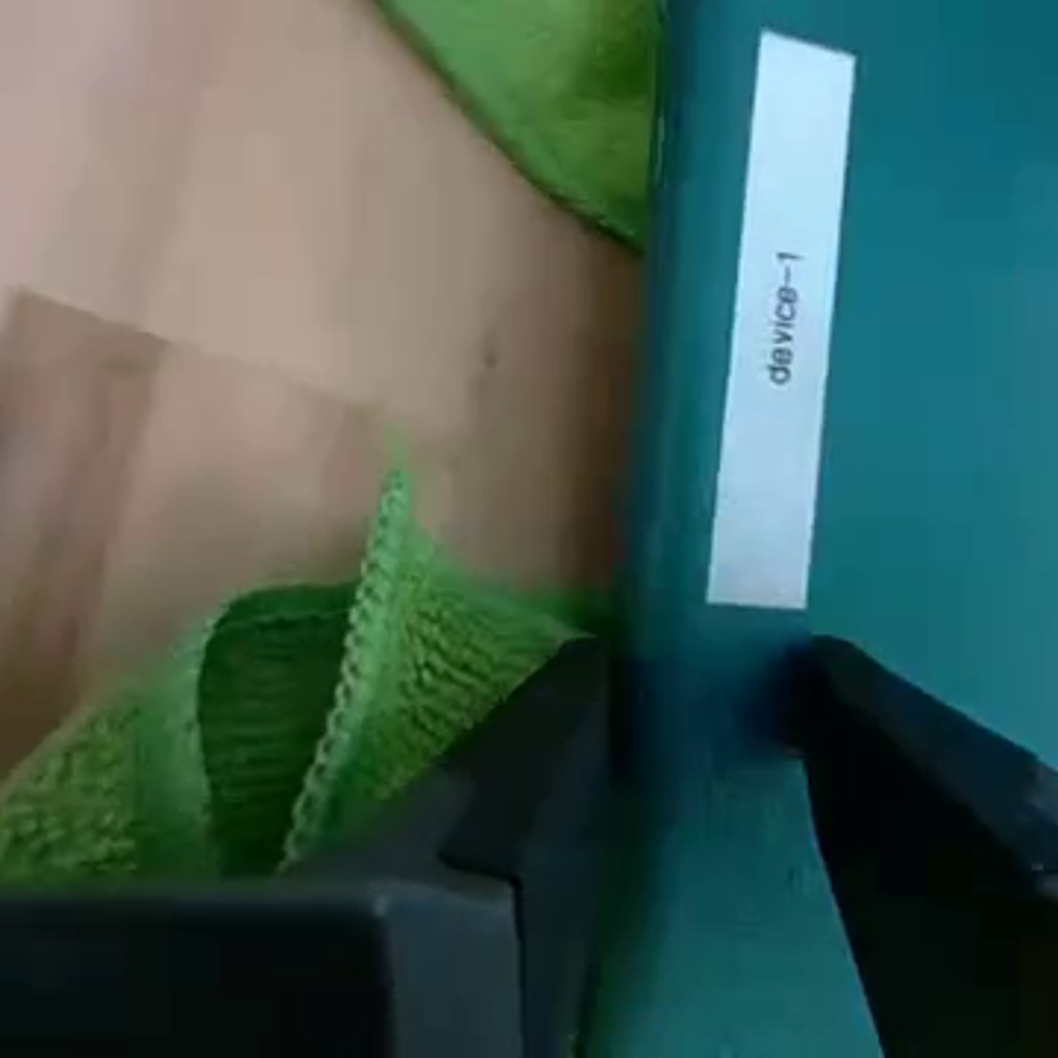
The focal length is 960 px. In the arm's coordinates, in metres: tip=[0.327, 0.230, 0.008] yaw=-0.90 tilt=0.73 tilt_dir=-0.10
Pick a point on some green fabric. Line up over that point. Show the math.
Green fabric: at (542, 60)
Going straight down, the gripper lands at: (731, 686)
Error right in the picture ≈ -0.020 m
Error up in the picture ≈ 0.077 m
Picture right, in the arm's axes = (cos(yaw), sin(yaw)) = (cos(-0.90), sin(-0.90)) = (0.622, -0.783)
Picture up, in the arm's axes = (-sin(yaw), cos(yaw)) = (0.783, 0.622)
Move = error right × picture right + error up × picture up = -0.020 × (0.622, -0.783) + 0.077 × (0.783, 0.622) = (0.048, 0.064) m
Goal = tip + move = (0.327, 0.230) + (0.048, 0.064) = (0.375, 0.294) m
Distance to move = √(0.048² + 0.064²) = 0.080 m
Lined up already (within 0.02 m)? 0.080 ≥ 0.02, so no
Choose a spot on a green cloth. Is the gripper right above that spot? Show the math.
Green cloth: at (236, 759)
Going straight down, the gripper lands at: (731, 686)
Error right in the picture ≈ -0.051 m
Error up in the picture ≈ -0.006 m
Picture right, in the arm's axes = (cos(yaw), sin(yaw)) = (cos(-0.90), sin(-0.90)) = (0.622, -0.783)
Picture up, in the arm's axes = (-sin(yaw), cos(yaw)) = (0.783, 0.622)
Move = error right × picture right + error up × picture up = -0.051 × (0.622, -0.783) + (-0.006) × (0.783, 0.622) = (-0.036, 0.036) m
Goal = tip + move = (0.327, 0.230) + (-0.036, 0.036) = (0.291, 0.266) m
Distance to move = √((-0.036)² + 0.036²) = 0.051 m
Lined up (within 0.02 m)? 0.051 ≥ 0.02, so no
